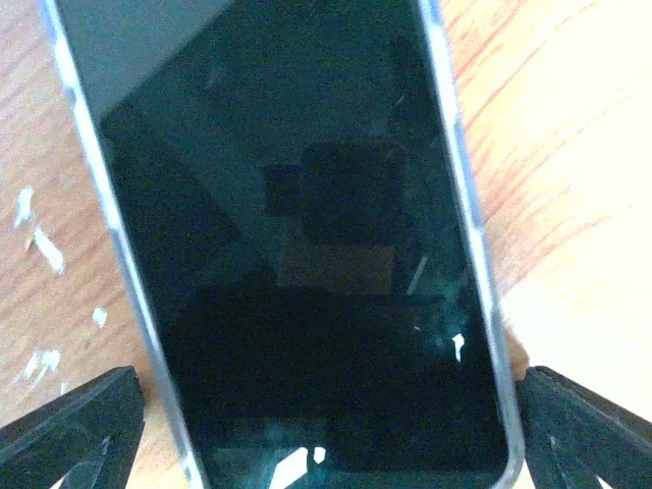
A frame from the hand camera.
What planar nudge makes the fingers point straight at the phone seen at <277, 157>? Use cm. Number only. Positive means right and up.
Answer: [-1.1, 5.3]
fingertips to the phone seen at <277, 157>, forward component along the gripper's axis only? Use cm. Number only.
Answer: 1.3
